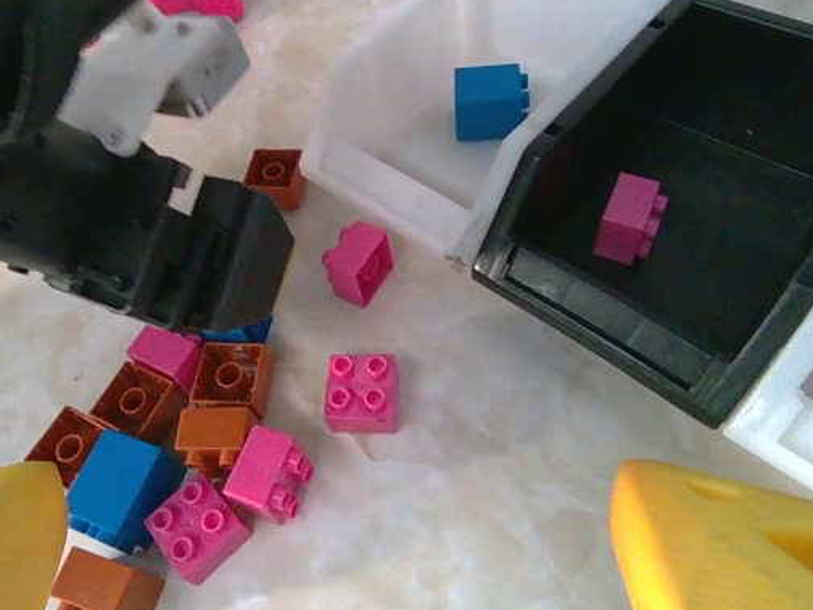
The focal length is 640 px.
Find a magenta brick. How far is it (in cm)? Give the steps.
Location: (272, 469)
Opposite edges: (254, 513), (290, 437)
Size in pixels = √((290 - 254)² + (513 - 437)²) = 84 px
Physical size ≈ 3.3 cm
Distance = focal length · physical size / size in pixels = 640 · 3.3 / 84 = 25.1 cm
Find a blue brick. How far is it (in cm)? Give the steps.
Location: (129, 473)
Opposite edges: (81, 471), (154, 507)
Size in pixels = √((154 - 81)² + (507 - 471)²) = 81 px
Physical size ≈ 3.6 cm
Distance = focal length · physical size / size in pixels = 640 · 3.6 / 81 = 28.4 cm
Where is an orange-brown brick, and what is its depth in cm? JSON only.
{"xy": [107, 594], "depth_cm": 24.5}
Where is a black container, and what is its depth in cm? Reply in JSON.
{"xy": [723, 103], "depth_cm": 34.0}
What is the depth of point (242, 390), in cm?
30.2
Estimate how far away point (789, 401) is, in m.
0.227
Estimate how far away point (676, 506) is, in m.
0.077
